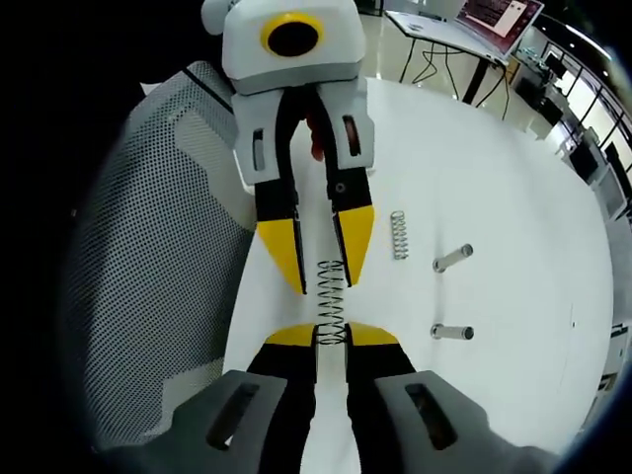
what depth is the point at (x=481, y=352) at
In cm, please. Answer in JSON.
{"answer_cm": 16.0}
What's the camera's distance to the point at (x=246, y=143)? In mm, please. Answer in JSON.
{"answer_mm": 108}
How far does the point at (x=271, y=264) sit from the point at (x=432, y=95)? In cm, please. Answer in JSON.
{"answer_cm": 46.7}
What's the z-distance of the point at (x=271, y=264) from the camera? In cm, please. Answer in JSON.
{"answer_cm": 21.0}
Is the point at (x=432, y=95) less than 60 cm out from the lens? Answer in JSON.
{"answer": true}
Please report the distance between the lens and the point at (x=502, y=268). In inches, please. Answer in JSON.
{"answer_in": 7.8}
